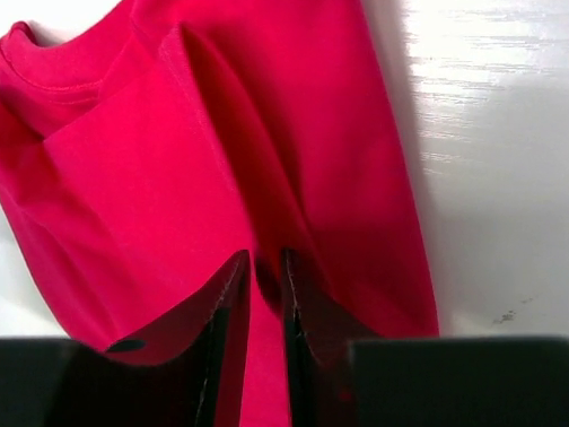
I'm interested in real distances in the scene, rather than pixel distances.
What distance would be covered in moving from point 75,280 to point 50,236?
0.093ft

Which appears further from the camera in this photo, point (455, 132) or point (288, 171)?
point (288, 171)

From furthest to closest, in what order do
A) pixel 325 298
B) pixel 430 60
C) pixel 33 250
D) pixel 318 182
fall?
pixel 33 250, pixel 318 182, pixel 430 60, pixel 325 298

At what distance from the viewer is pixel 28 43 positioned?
0.21m

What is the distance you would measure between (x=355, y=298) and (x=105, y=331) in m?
0.17

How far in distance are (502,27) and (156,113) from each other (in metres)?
0.12

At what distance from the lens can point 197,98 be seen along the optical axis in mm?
153

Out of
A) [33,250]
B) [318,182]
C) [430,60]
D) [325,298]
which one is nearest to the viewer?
[325,298]

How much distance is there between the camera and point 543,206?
117mm

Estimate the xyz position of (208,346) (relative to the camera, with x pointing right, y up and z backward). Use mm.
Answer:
(-12, -21, -72)

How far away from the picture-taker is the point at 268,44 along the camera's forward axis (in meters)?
0.14

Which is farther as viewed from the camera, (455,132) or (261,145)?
(261,145)

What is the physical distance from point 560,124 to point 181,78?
0.386ft

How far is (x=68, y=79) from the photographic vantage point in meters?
0.20

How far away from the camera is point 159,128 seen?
0.576ft

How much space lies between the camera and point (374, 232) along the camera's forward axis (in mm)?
141

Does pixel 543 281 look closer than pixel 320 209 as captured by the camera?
Yes

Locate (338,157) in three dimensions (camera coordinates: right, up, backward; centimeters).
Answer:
(1.6, 1.7, -13.7)

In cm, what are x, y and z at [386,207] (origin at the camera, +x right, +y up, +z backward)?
(3.1, 0.2, -13.6)

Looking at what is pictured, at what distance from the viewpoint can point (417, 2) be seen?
0.12m

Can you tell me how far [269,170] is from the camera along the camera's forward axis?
15.0 cm

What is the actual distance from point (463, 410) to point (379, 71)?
10.8 centimetres
